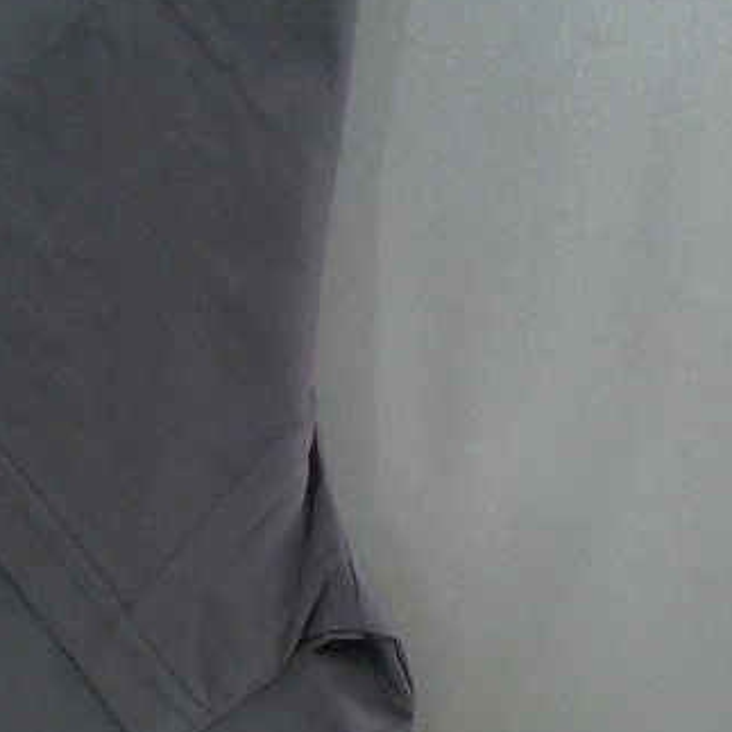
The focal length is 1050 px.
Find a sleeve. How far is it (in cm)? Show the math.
Location: (66, 309)
Edge pixels: (59, 37), (114, 715)
Span in the image = sqrt((114 - 59)**2 + (715 - 37)**2) = 680 px
True span ~ 19.2 cm
Depth = focal length * true span / span in the image = 1050 * 19.2 / 680 = 29.6 cm
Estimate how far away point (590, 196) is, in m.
0.282
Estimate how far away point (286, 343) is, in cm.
29.2
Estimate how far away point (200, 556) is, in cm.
29.8
